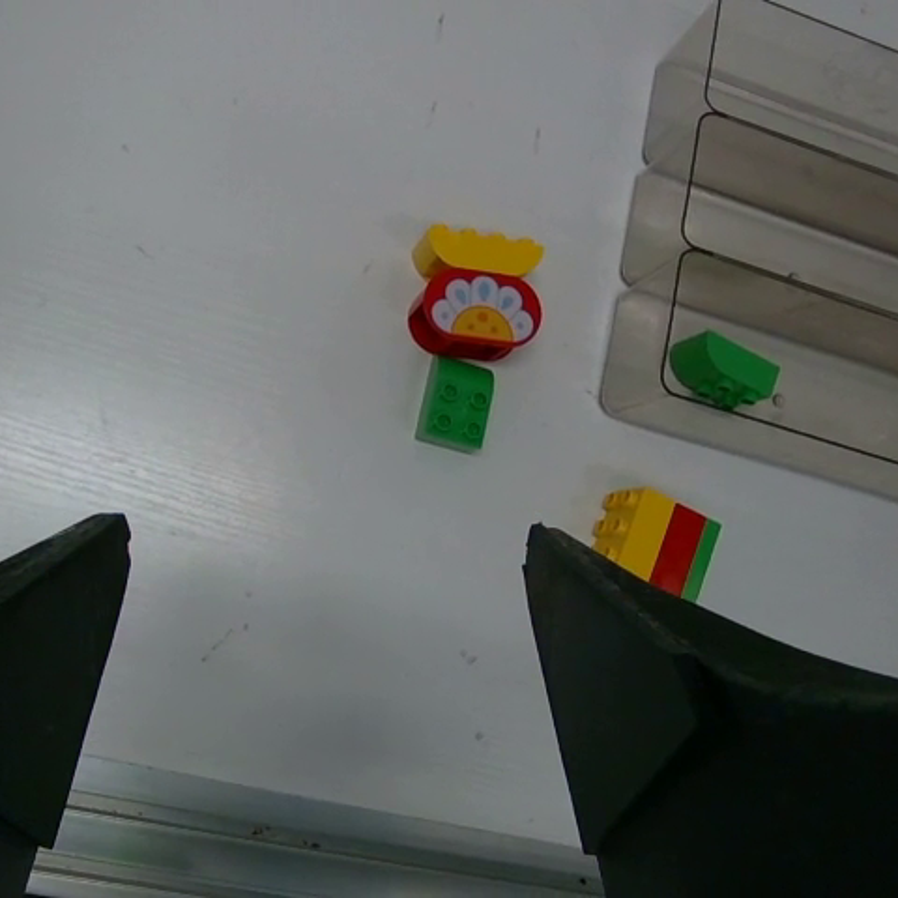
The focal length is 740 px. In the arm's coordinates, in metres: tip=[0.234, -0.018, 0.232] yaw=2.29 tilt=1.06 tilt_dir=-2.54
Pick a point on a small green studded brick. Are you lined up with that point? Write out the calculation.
Small green studded brick: pixel (453, 420)
Going straight down, the gripper lands at: (250, 561)
Error right in the image ≈ 0.099 m
Error up in the image ≈ 0.072 m
Image right, in the arm's axes = (cos(yaw), sin(yaw)) = (cos(2.29), sin(2.29)) = (-0.659, 0.752)
Image up, in the arm's axes = (-sin(yaw), cos(yaw)) = (-0.752, -0.659)
Move = error right × image right + error up × image up = 0.099 × (-0.659, 0.752) + 0.072 × (-0.752, -0.659) = (-0.119, 0.027) m
Target = tip + move = (0.234, -0.018) + (-0.119, 0.027) = (0.115, 0.009) m
Distance to move = √((-0.119)² + 0.027²) = 0.122 m
Lined up (within 0.02 m)? 0.122 ≥ 0.02, so no
